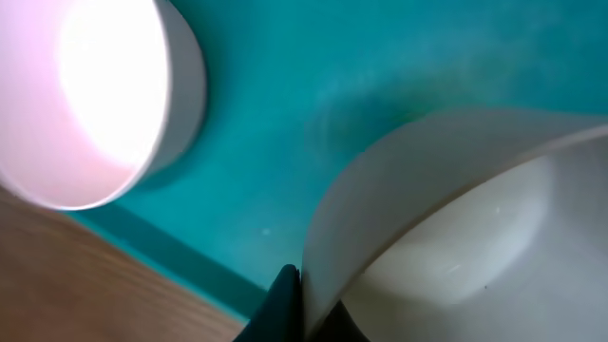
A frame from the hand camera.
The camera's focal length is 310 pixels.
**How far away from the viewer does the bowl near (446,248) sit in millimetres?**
roughly 127 millimetres

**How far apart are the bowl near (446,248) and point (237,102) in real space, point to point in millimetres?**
roughly 122 millimetres

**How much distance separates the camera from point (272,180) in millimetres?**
roughly 166 millimetres

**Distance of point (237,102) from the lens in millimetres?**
roughly 164 millimetres

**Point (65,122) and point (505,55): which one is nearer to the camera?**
point (505,55)

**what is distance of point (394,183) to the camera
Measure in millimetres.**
roughly 76 millimetres

